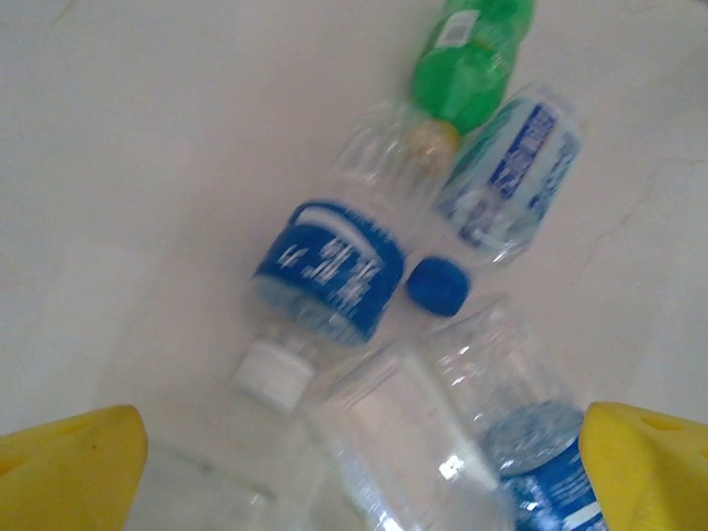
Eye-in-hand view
To slide the white-capped bottle at [326, 278] away from the blue cap at [437, 283], which way should I push it, right or left, from the camera's view?
Answer:
Left
In pixel coordinates, is x of the white-capped bottle at [326, 278] minus x of the blue cap at [437, 283] positive or negative?
Answer:
Negative
